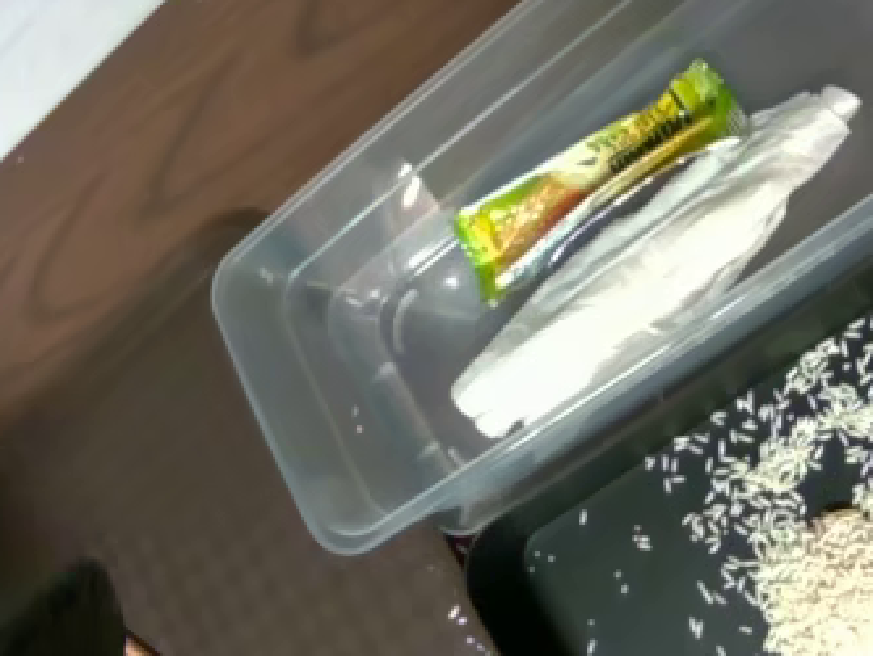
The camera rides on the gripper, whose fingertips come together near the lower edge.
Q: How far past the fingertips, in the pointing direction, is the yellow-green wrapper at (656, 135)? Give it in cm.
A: 28.6
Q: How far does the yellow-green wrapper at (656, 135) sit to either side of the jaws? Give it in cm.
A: 5.1 right
